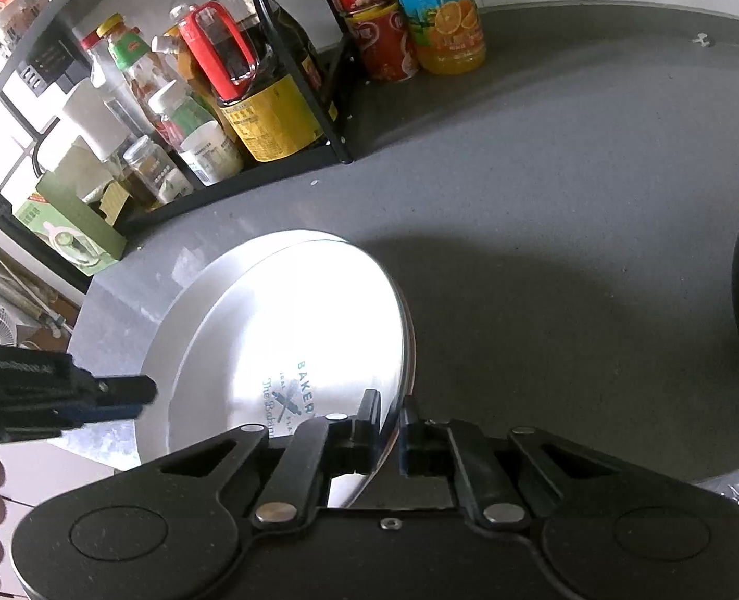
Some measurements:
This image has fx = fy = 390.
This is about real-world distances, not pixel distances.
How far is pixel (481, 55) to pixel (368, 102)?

0.14 m.

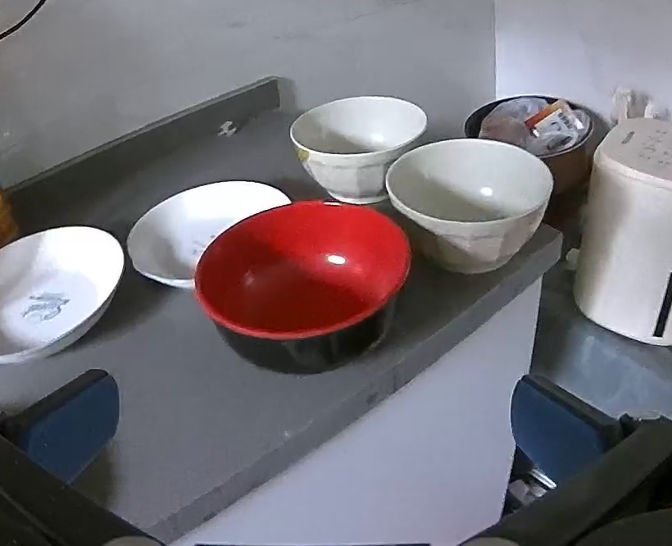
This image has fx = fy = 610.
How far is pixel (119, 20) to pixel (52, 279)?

0.34 m.

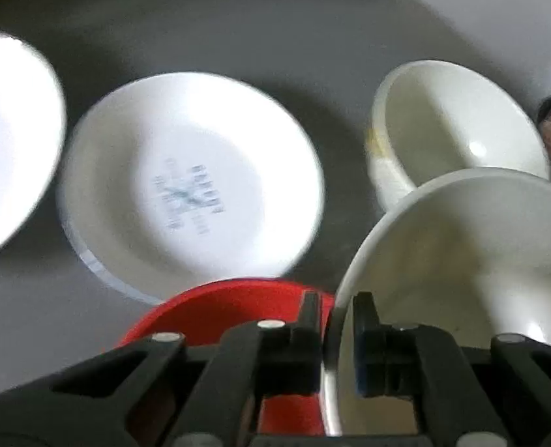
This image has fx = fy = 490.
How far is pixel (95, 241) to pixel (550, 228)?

0.25 m.

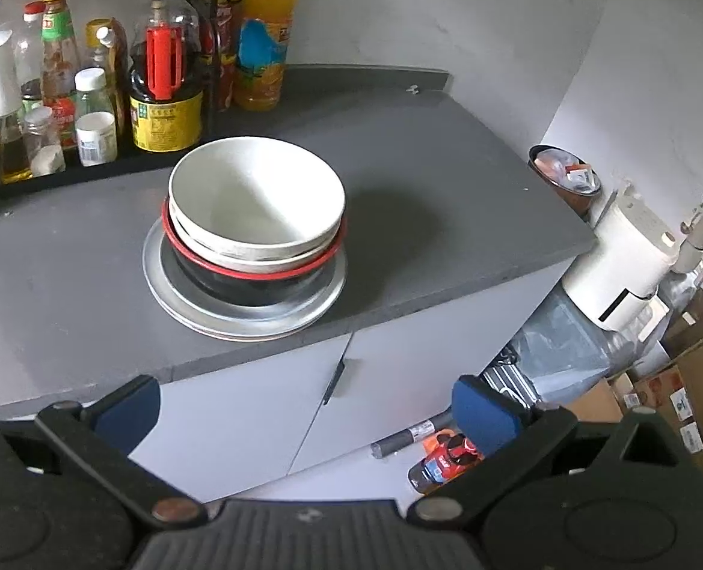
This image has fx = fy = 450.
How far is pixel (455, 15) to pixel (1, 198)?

0.90 m.

